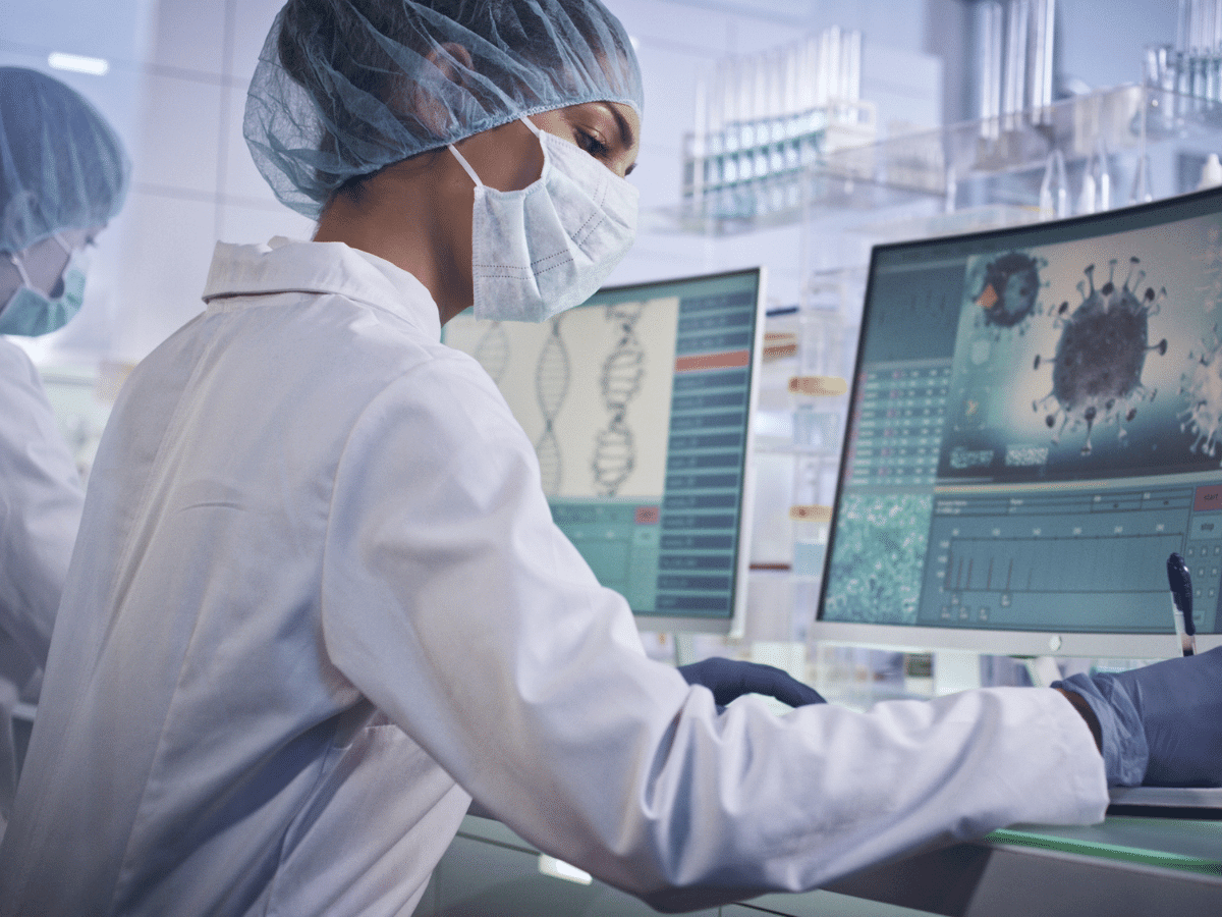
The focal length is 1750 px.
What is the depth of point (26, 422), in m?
1.51
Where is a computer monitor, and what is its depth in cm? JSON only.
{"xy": [643, 435], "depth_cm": 168.6}
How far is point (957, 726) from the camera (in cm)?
91.7
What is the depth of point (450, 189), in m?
1.14
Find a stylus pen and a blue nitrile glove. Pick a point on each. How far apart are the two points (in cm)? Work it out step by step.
Stylus pen: at (1181, 601), depth ~ 113.4 cm
Blue nitrile glove: at (747, 681), depth ~ 113.0 cm
Gap in the image plane ~ 28.6 cm
Depth gap = 113.4 - 113.0 = 0.4 cm
Straight-line distance = sqrt(gap in the image plane**2 + depth gap**2) = sqrt(28.6**2 + 0.4**2) = 28.6 cm
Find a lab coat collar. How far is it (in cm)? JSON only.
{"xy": [318, 277], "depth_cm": 103.2}
